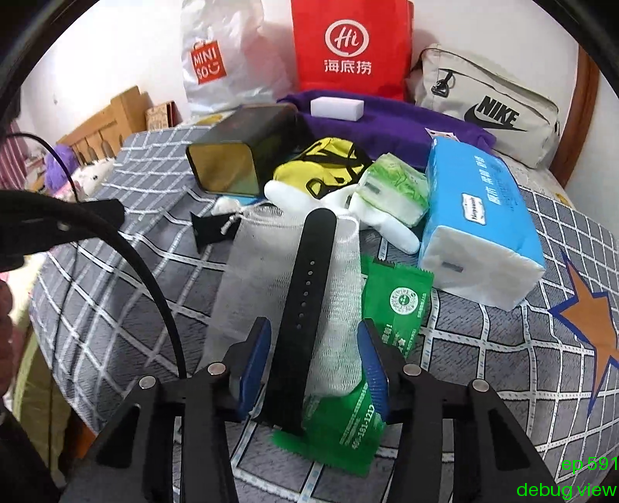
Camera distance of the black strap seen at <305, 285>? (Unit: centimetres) 13.1 cm
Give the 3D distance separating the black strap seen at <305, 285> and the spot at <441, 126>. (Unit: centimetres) 40.3 cm
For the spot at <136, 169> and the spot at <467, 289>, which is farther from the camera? the spot at <136, 169>
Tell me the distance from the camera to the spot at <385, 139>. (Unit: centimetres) 23.5 cm
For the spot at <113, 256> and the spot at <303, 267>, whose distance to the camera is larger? the spot at <113, 256>
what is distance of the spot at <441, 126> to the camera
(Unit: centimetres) 33.3 cm
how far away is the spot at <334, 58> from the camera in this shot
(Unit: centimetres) 33.8 cm
